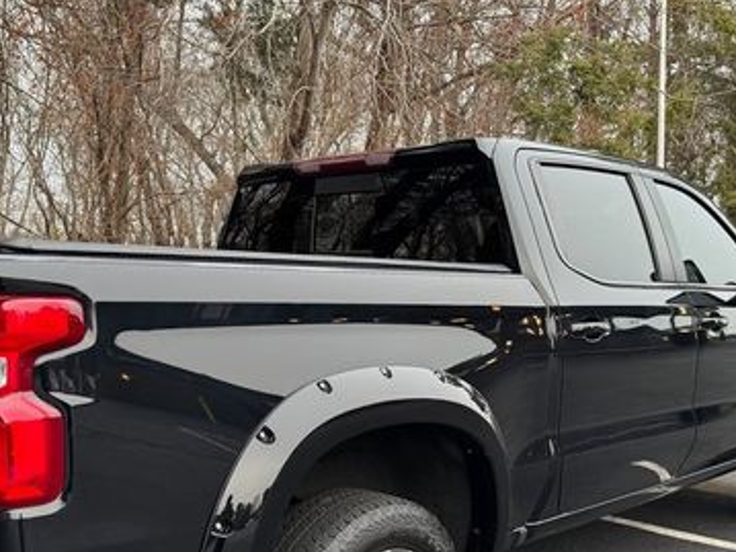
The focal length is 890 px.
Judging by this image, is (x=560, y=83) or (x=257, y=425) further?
(x=560, y=83)

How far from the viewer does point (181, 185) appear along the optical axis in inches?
404

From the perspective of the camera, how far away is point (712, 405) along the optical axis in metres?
3.97

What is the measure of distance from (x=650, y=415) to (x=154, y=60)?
7.10m

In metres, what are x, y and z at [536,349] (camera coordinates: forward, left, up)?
(3.01, -0.57, -0.25)

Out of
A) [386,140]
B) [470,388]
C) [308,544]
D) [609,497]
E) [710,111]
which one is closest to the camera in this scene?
[308,544]

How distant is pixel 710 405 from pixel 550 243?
1.33 meters

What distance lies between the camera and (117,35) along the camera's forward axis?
8.55m

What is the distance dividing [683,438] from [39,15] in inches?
262

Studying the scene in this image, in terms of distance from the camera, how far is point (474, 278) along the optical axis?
9.38 ft

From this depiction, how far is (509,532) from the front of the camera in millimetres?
2957

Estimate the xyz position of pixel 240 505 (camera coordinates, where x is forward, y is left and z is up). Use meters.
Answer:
(2.12, 0.31, -0.56)

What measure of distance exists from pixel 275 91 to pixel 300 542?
7847mm

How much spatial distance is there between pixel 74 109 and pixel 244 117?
1.97 m

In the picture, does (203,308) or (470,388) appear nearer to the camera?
(203,308)

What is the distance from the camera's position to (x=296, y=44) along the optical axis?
9.42 m

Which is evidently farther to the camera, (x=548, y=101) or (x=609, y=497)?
(x=548, y=101)

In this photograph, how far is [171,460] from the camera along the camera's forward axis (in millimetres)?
2013

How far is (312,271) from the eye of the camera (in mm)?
2403

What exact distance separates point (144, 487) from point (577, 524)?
1947mm

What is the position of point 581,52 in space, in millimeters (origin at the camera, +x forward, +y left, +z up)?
(11458, -2663, 2773)

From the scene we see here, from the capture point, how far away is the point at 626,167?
3.82 m

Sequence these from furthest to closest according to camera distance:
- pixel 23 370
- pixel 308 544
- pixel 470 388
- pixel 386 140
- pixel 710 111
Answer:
pixel 710 111
pixel 386 140
pixel 470 388
pixel 308 544
pixel 23 370
